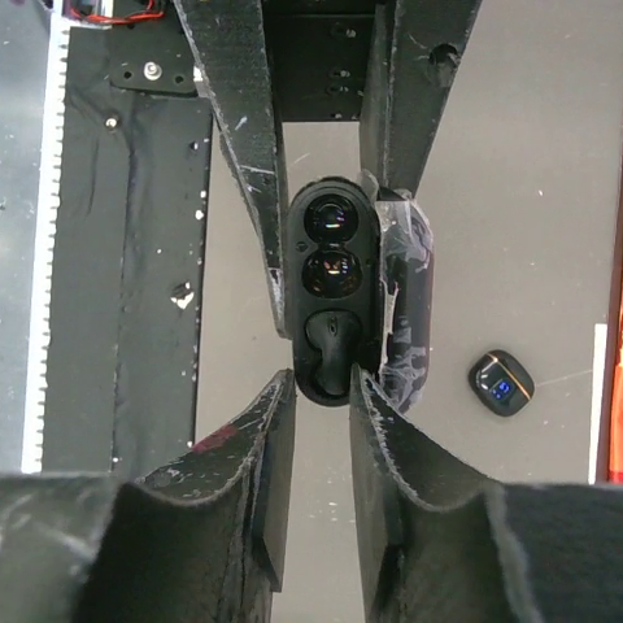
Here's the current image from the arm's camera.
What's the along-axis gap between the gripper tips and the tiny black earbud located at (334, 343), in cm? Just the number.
0.8
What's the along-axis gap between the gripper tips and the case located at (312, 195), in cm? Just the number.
3.1
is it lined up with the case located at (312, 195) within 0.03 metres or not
no
